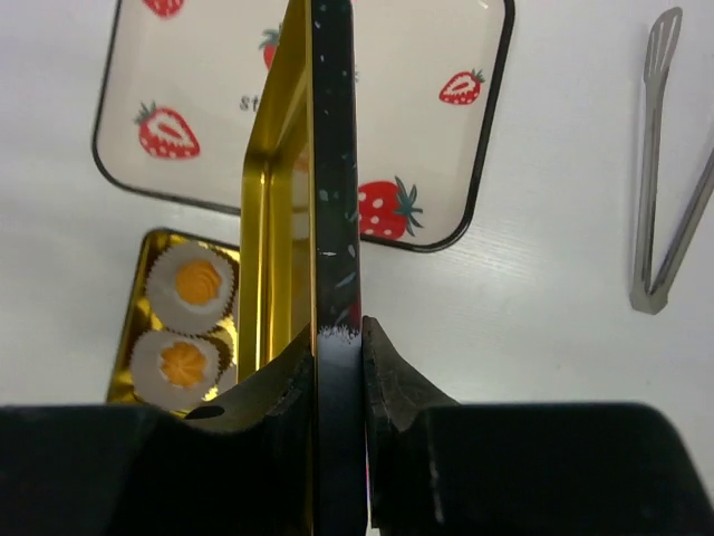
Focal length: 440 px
Q1. From where this photo was taken, how far away is the point at (293, 414)? Roughly is fine.
A1. As far as I can tell, the point at (293, 414) is 0.08 m from the camera.

Q2. Range to the point at (596, 168)? Roughly is fine.
A2. The distance between the lens and the point at (596, 168) is 0.42 m.

Q3. Tell me the distance from the viewpoint to the point at (483, 80). Roughly is fine.
A3. From the lens, the point at (483, 80) is about 0.41 m away.

Q4. In three-dimensional space, how far apart are the point at (446, 88) and the point at (596, 168)? Roughly is fine.
A4. The 3D distance between the point at (446, 88) and the point at (596, 168) comes to 0.16 m.

Q5. What is the direct line distance between the point at (483, 80) and the point at (57, 348)? Roughly is fine.
A5. Going straight from the point at (483, 80) to the point at (57, 348) covers 0.48 m.

Q6. Let me know the depth of the point at (366, 206). Roughly is fine.
A6. The range from the camera to the point at (366, 206) is 0.41 m.

